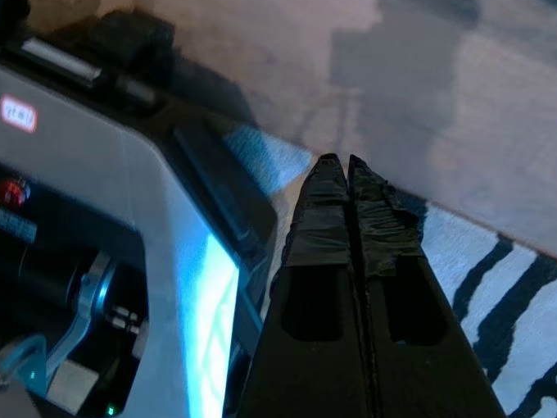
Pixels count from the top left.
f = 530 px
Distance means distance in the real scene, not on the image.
Now find how far the point at (191, 86) is from the point at (492, 106).
The Euclidean distance from the point at (492, 106) to the point at (191, 86) measures 14.2 inches.
What distance is the point at (492, 106) from the camera at?
The depth of the point at (492, 106) is 22.8 inches.
How far into the scene is the point at (191, 86), counting from the camera?
The scene depth at the point at (191, 86) is 26.2 inches.
Which is closer to where the photo was taken from, the point at (79, 215) or the point at (96, 308)?
Comparing the point at (79, 215) with the point at (96, 308), the nearer to the camera is the point at (79, 215).
